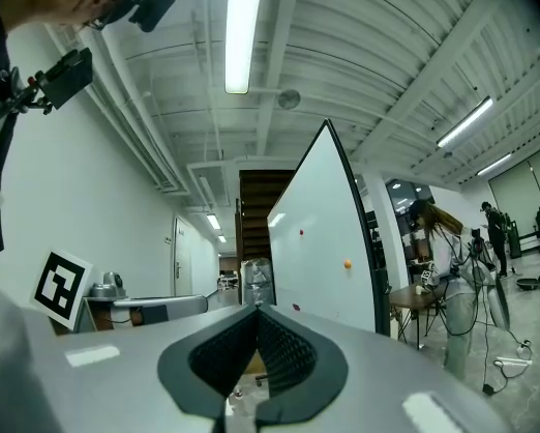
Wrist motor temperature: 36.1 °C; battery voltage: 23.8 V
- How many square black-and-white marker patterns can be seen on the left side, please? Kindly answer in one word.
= One
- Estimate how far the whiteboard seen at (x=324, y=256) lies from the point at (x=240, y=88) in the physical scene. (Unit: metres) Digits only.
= 1.3
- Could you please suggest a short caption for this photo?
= Wide-angle view from a gripper indoors
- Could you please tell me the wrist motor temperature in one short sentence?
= The wrist motor temperature is 36.1 °C.
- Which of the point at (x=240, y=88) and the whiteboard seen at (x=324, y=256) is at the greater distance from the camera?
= point at (x=240, y=88)
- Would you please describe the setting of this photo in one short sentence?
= It is a large indoor workspace with white walls and a white ceiling with exposed beams and pipes.
